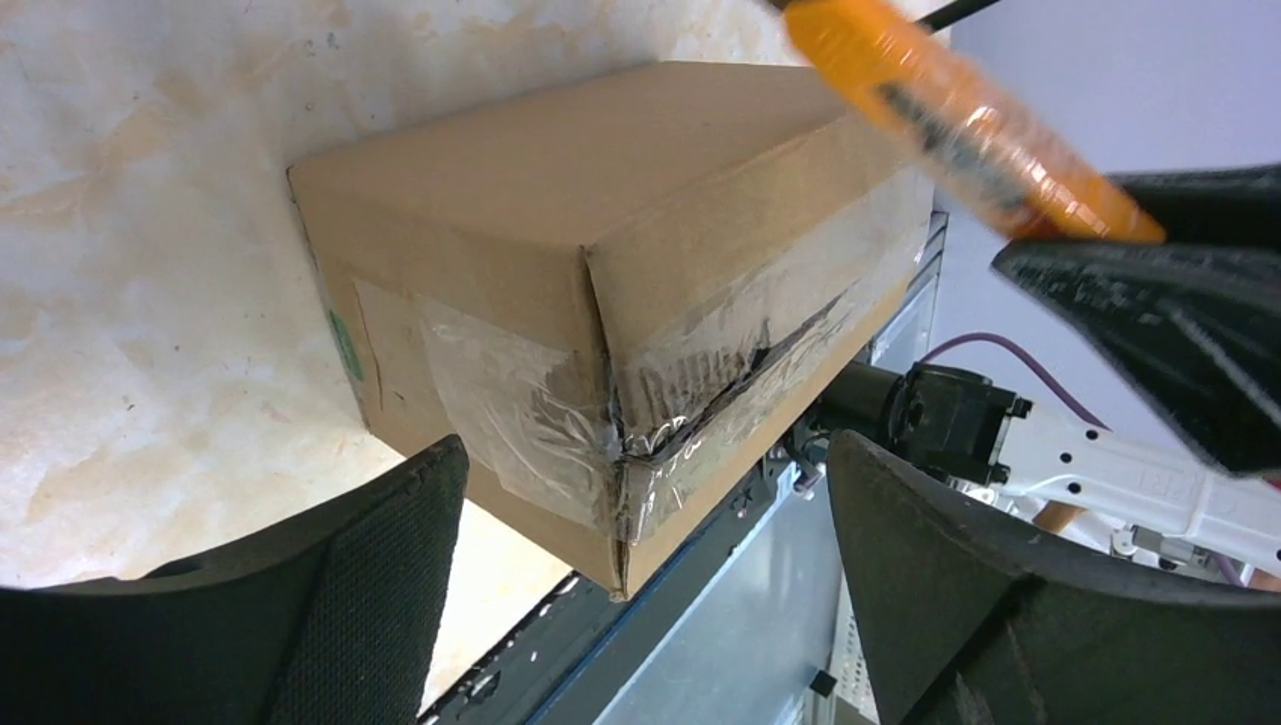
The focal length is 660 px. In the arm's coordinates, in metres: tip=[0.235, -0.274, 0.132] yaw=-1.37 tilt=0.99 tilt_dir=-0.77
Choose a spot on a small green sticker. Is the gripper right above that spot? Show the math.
Small green sticker: at (336, 320)
Spot straight below the gripper: (651, 447)
Offset right in the picture: about -0.012 m
Offset up in the picture: about 0.010 m
Picture right, in the arm's axes = (cos(yaw), sin(yaw)) = (cos(-1.37), sin(-1.37)) = (0.199, -0.980)
Picture up, in the arm's axes = (-sin(yaw), cos(yaw)) = (0.980, 0.199)
Move = offset right * picture right + offset up * picture up = -0.012 * (0.199, -0.980) + 0.010 * (0.980, 0.199) = (0.007, 0.014) m
New position = tip + move = (0.235, -0.274) + (0.007, 0.014) = (0.242, -0.260) m
Length of the move = sqrt(0.007^2 + 0.014^2) = 0.016 m
Lined up (within 0.02 m)? 0.016 < 0.02, so yes
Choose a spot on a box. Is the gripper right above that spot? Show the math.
Box: at (615, 249)
Spot straight below the gripper: (651, 447)
Offset right in the picture: about -0.014 m
Offset up in the picture: about 0.048 m
Picture right, in the arm's axes = (cos(yaw), sin(yaw)) = (cos(-1.37), sin(-1.37)) = (0.199, -0.980)
Picture up, in the arm's axes = (-sin(yaw), cos(yaw)) = (0.980, 0.199)
Move = offset right * picture right + offset up * picture up = -0.014 * (0.199, -0.980) + 0.048 * (0.980, 0.199) = (0.044, 0.023) m
New position = tip + move = (0.235, -0.274) + (0.044, 0.023) = (0.279, -0.251) m
Length of the move = sqrt(0.044^2 + 0.023^2) = 0.050 m
Lined up (within 0.02 m)? 0.050 >= 0.02, so no
